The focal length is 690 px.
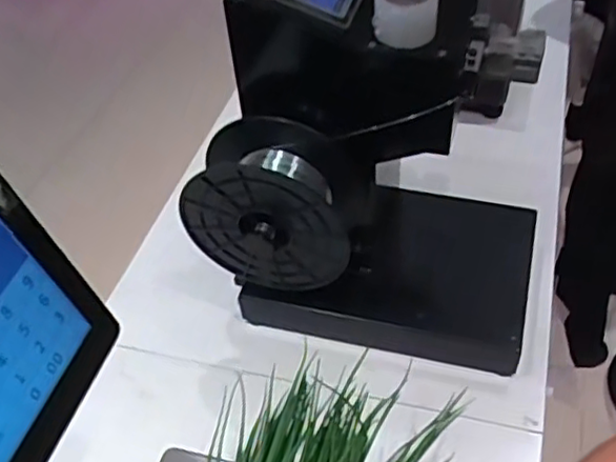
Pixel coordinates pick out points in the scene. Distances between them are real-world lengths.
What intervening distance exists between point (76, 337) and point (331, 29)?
1.243 feet

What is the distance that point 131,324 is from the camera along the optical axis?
2.960ft

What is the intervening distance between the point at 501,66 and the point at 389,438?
1.451 feet

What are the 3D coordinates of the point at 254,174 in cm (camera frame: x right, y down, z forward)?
(-5.3, -5.7, 70.2)

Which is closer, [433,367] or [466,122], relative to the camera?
[433,367]

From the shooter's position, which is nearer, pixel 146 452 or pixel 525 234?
pixel 146 452

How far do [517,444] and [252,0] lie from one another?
0.572 metres

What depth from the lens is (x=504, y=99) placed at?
3.796 feet

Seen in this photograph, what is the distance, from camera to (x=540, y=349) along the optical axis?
879 mm

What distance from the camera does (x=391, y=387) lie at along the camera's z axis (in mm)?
820

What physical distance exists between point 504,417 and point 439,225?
0.925 ft

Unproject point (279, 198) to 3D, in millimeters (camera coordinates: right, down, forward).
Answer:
(-30, -34, 720)

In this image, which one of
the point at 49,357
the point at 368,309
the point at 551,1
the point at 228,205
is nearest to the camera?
the point at 49,357

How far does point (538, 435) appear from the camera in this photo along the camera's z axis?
2.589ft

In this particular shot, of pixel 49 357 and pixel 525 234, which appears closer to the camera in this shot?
pixel 49 357

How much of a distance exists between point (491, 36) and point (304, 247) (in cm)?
29.9

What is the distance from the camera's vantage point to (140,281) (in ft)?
3.093

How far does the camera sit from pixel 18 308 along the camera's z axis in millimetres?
436

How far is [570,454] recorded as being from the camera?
95.3 cm

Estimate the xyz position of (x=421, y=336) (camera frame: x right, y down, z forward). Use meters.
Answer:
(0.139, 0.129, 0.838)

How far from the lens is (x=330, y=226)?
73.3 centimetres

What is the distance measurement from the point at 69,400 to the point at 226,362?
39.8 centimetres

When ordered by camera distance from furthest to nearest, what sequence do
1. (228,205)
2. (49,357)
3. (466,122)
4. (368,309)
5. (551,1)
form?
(551,1) > (466,122) > (368,309) > (228,205) > (49,357)
